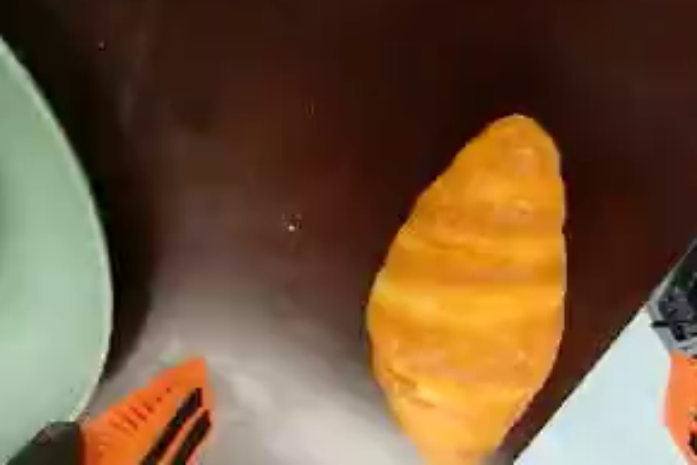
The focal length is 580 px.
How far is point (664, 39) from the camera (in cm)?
18.4
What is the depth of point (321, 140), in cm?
20.5
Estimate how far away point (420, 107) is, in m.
0.20
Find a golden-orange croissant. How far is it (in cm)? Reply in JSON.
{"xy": [469, 295], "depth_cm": 18.1}
